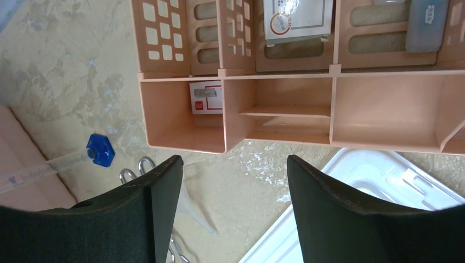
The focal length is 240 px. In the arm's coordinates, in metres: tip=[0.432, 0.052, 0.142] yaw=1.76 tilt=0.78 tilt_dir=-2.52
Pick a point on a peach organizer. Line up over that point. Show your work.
Peach organizer: pixel (347, 97)
Spot straight below the gripper: (275, 129)
Error right in the picture ≈ 0.066 m
Error up in the picture ≈ 0.034 m
Picture right, in the arm's axes = (cos(yaw), sin(yaw)) = (cos(1.76), sin(1.76)) = (-0.188, 0.982)
Picture up, in the arm's axes = (-sin(yaw), cos(yaw)) = (-0.982, -0.188)
Move = error right × picture right + error up × picture up = 0.066 × (-0.188, 0.982) + 0.034 × (-0.982, -0.188) = (-0.046, 0.058) m
New position = tip + move = (0.432, 0.052) + (-0.046, 0.058) = (0.386, 0.110) m
Length of the move = √((-0.046)² + 0.058²) = 0.074 m
Lined up before moving (within 0.02 m)? 0.074 ≥ 0.02, so no
